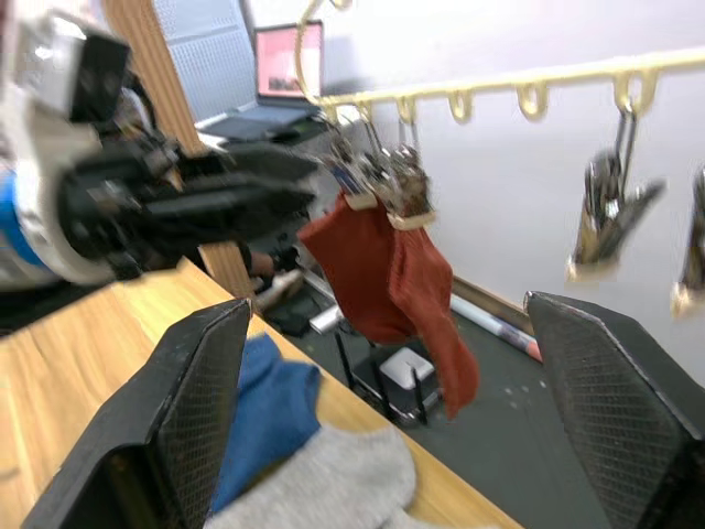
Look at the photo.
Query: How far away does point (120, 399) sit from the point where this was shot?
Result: 0.065 m
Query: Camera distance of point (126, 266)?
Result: 0.192 m
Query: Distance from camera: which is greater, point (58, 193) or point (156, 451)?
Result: point (58, 193)
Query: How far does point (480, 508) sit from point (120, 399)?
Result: 0.309 m
